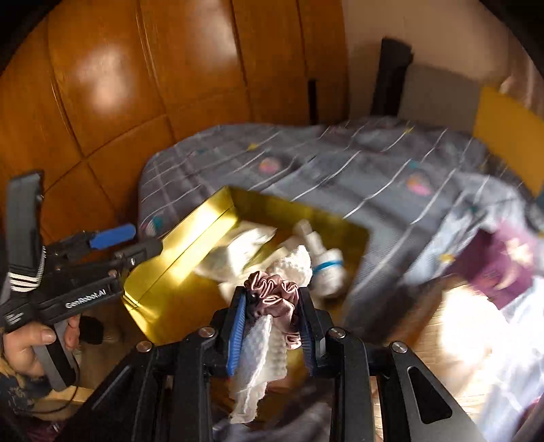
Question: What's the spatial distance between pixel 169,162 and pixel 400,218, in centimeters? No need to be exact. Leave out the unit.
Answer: 73

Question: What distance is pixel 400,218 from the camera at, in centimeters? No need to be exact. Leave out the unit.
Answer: 33

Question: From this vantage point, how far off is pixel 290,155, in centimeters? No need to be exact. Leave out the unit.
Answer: 50

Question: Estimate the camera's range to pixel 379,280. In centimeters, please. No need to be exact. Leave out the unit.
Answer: 26

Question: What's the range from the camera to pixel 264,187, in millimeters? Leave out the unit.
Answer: 458

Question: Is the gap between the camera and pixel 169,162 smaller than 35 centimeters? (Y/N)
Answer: N

